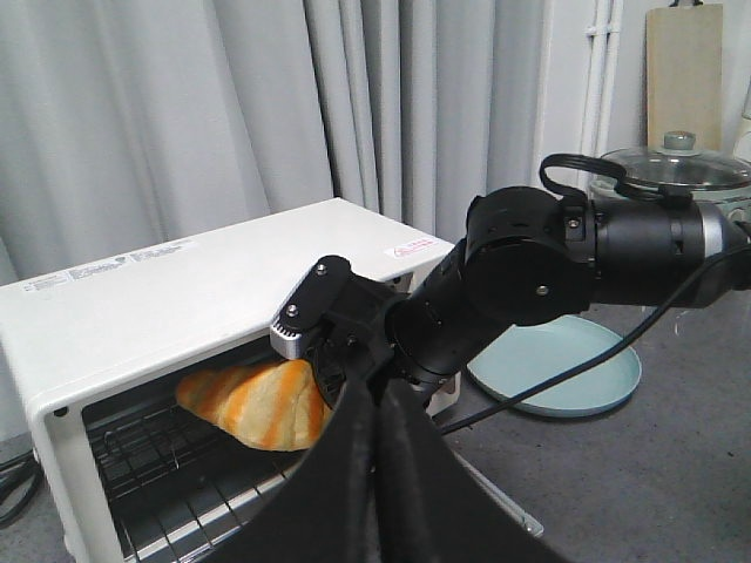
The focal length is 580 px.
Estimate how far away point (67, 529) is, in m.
0.376
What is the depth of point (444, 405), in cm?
58.1
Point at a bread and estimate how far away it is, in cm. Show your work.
Position in the image: (270, 405)
Opposite edges: (197, 415), (323, 402)
Apparent size = sqrt((323 - 197)^2 + (415 - 402)^2) = 127 px
Real size ≈ 10.9 cm
Distance = focal length * real size / apparent size = 580 * 10.9 / 127 = 49.8 cm
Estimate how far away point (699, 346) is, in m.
0.716
